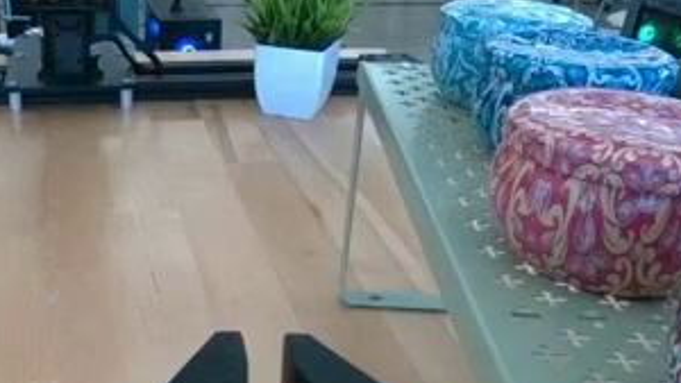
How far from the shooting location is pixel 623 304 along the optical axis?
7.49 inches

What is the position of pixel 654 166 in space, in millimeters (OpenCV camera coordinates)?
(68, -5, 178)

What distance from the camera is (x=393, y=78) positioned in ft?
1.180

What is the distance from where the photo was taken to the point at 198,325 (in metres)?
0.392

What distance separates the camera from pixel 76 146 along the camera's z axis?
603 millimetres

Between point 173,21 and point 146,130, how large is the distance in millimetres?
2124

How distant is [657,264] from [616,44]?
0.116 meters

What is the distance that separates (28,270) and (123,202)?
10.9 centimetres

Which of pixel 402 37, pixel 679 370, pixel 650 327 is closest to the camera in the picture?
pixel 679 370

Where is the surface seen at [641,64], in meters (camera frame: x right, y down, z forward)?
(0.093, -0.040, 0.259)

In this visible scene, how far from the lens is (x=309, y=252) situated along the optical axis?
47.9 cm

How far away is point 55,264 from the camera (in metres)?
0.429

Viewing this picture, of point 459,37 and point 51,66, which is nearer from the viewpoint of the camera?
point 459,37

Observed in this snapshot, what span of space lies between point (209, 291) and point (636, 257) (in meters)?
0.281

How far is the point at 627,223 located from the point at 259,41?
1.807 ft

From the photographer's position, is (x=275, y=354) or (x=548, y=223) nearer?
(x=548, y=223)

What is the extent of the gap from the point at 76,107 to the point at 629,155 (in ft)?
2.001

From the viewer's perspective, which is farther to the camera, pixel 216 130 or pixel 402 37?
pixel 402 37

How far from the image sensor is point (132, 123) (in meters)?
0.667

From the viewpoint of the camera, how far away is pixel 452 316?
0.637 feet

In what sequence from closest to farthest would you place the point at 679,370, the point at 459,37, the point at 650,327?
the point at 679,370 → the point at 650,327 → the point at 459,37

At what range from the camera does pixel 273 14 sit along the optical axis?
0.674m

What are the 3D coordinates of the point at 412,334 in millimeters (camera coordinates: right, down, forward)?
(37, 78, 409)
